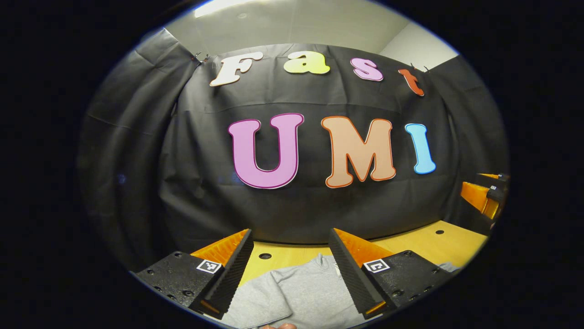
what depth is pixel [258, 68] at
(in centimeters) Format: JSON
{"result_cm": 61}
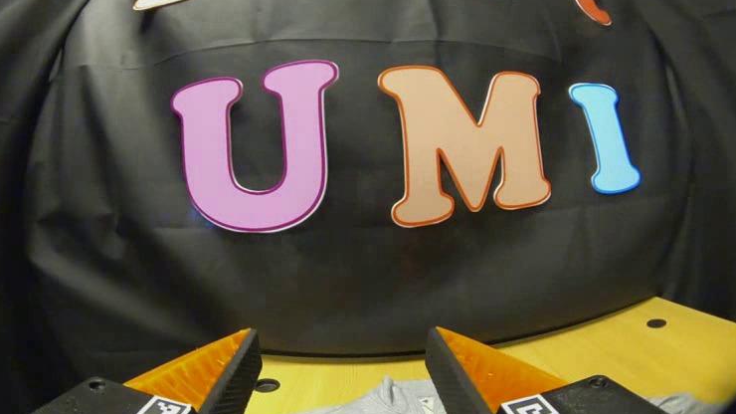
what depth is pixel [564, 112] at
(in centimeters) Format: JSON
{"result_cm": 56}
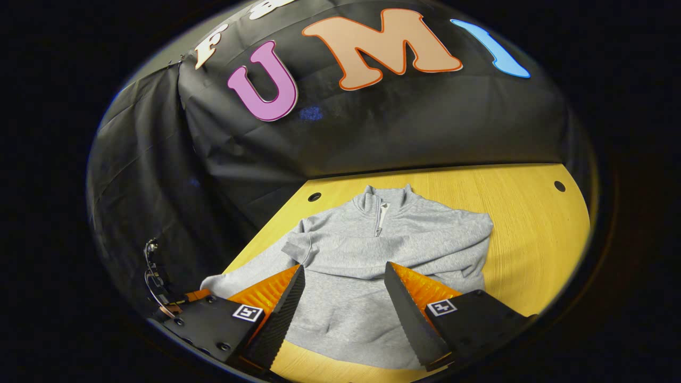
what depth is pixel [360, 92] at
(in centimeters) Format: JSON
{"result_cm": 41}
